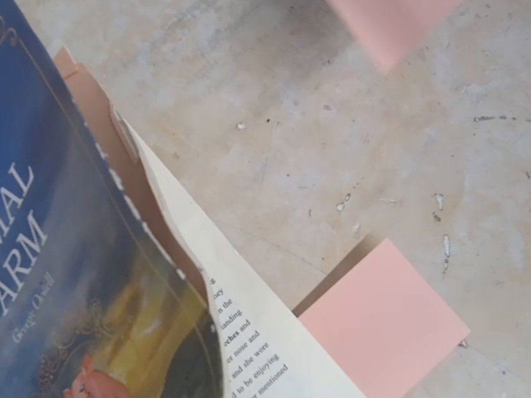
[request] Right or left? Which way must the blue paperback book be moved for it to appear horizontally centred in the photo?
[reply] right
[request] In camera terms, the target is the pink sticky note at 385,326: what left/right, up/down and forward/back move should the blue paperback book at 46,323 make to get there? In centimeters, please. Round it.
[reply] right by 13 cm / down by 1 cm / forward by 3 cm
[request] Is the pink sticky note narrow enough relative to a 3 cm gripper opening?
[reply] nope
